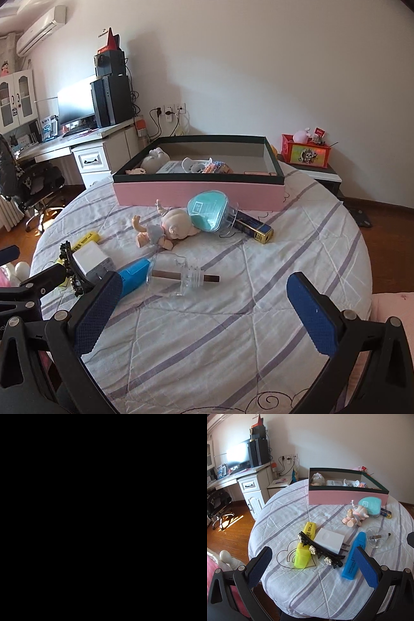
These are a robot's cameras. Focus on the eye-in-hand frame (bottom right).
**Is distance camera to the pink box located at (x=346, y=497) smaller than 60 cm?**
Yes

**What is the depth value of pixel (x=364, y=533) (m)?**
Estimated at 0.179 m.

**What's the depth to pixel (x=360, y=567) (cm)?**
Maybe 8.4 cm.

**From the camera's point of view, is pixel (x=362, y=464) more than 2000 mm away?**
No

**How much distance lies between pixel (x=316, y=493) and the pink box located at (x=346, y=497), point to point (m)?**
I'd say 0.090 m.

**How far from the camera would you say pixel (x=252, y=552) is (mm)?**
Somewhere near 189 mm.

